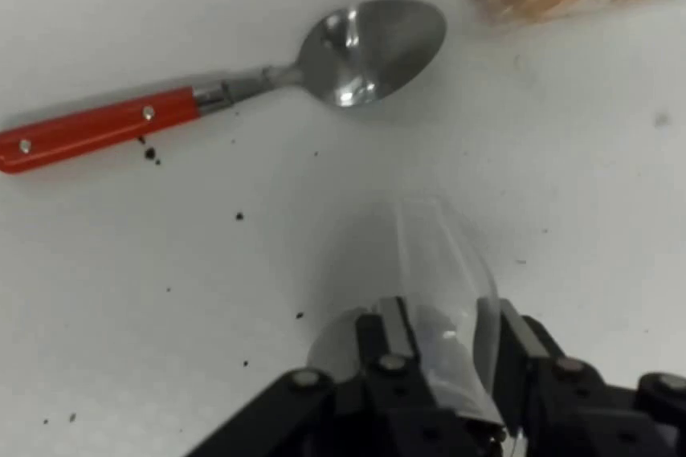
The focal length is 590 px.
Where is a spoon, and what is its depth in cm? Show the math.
Position in the image: (213, 98)
Endpoints: (23, 172), (445, 23)
Size in the image = √((445 - 23)² + (172 - 23)²) = 448 px
Actual size ≈ 18.6 cm
Distance from the camera = focal length · actual size / size in the image = 590 · 18.6 / 448 = 24.5 cm
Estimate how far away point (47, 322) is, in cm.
26.0
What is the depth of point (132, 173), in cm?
25.5
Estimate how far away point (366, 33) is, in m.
0.25
